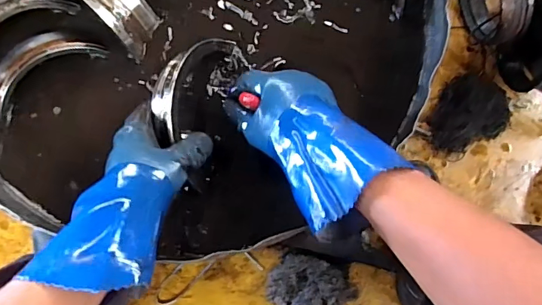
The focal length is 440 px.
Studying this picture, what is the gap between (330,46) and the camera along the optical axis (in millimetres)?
538

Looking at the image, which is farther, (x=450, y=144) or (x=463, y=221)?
(x=450, y=144)

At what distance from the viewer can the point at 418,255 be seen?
0.328m

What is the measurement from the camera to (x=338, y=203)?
0.354 metres

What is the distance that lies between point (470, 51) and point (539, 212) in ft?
1.190

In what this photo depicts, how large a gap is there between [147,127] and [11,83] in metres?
0.173

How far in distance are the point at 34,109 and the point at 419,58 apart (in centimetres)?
46.1

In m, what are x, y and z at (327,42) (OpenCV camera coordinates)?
(0.070, -0.136, 0.539)

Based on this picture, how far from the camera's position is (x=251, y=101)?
41.7cm

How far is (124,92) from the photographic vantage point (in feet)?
1.723

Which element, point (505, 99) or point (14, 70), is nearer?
point (14, 70)

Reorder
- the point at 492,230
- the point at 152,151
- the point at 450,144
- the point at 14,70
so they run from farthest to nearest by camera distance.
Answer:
the point at 450,144 → the point at 14,70 → the point at 152,151 → the point at 492,230

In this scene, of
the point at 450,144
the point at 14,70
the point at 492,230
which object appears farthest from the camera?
the point at 450,144

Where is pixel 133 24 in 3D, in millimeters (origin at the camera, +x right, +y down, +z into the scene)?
(-161, -151, 524)

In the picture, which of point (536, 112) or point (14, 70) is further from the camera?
point (536, 112)

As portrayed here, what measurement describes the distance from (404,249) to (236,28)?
338 mm

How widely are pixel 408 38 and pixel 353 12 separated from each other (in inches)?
2.98

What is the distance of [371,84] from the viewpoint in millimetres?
526

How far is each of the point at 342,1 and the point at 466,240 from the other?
1.156 ft

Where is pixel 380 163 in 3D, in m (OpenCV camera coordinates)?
(0.087, 0.009, 0.345)

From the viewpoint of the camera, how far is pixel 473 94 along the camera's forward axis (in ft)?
2.805

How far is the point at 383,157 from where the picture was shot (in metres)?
0.354

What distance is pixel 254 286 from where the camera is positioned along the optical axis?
840 millimetres
